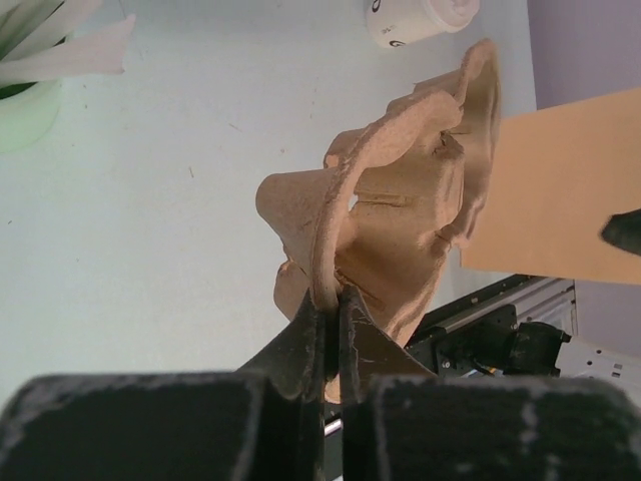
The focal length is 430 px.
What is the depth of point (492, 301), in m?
0.705
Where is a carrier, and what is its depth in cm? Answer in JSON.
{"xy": [393, 200], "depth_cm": 19.8}
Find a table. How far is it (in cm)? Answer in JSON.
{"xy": [142, 220], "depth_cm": 39.8}
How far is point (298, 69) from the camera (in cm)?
48.6
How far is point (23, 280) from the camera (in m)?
0.348
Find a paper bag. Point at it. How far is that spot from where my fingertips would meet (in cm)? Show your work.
Where the fingertips would meet: at (334, 293), depth ≈ 14.9 cm
Paper bag: at (583, 190), depth ≈ 50.1 cm
Forward = object depth - fingertip depth = 50.1 - 14.9 = 35.2 cm
Right of the fingertips ≈ 28.8 cm
Down from the fingertips ≈ -7.8 cm
Straight-line distance = √(forward² + right² + down²) = √(35.2² + 28.8² + (-7.8)²) = 46.1 cm
